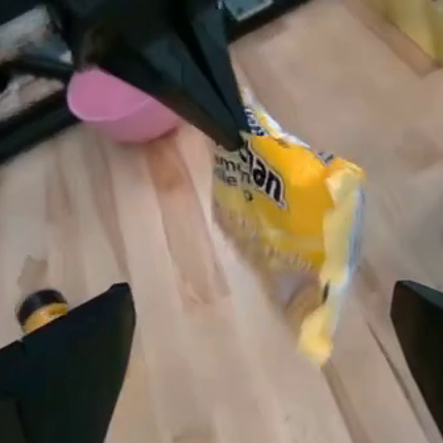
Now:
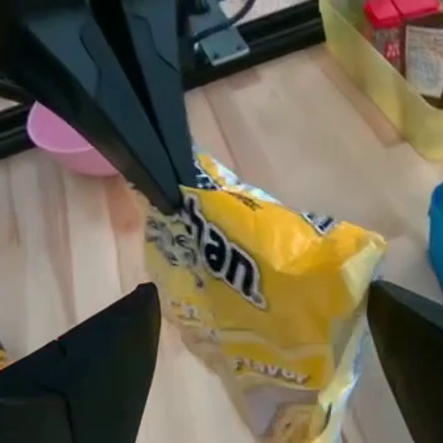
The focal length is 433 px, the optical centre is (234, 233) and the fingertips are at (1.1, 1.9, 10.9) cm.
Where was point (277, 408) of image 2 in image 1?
[296, 285]
